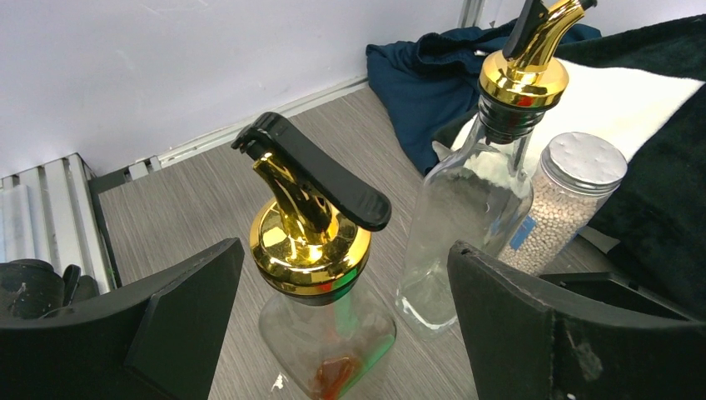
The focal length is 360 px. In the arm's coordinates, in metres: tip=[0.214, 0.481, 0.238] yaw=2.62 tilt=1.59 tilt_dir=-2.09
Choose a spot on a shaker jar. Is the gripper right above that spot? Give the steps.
Shaker jar: at (582, 168)
Going straight down, the gripper lands at: (348, 388)
Offset right in the picture ≈ 0.178 m
Offset up in the picture ≈ 0.110 m
Picture right, in the arm's axes = (cos(yaw), sin(yaw)) = (cos(2.62), sin(2.62)) = (-0.867, 0.498)
Picture up, in the arm's axes = (-sin(yaw), cos(yaw)) = (-0.498, -0.867)
Move = offset right · picture right + offset up · picture up = 0.178 · (-0.867, 0.498) + 0.110 · (-0.498, -0.867) = (-0.209, -0.007) m
Goal = tip + move = (0.214, 0.481) + (-0.209, -0.007) = (0.005, 0.474) m
Length of the move = √((-0.209)² + (-0.007)²) = 0.209 m
Lined up (within 0.02 m)? 0.209 ≥ 0.02, so no
